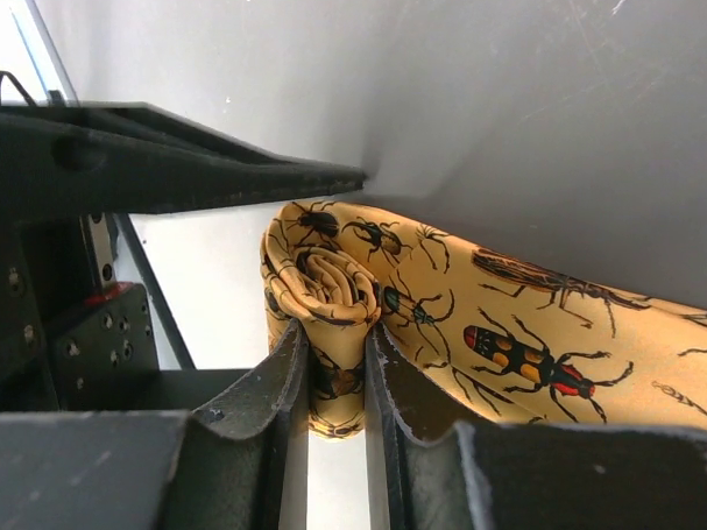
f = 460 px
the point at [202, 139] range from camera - 5.5in
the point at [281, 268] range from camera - 5.7in
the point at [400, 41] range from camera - 4.7in
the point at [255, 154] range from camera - 5.6in
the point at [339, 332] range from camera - 4.9in
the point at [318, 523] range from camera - 9.8in
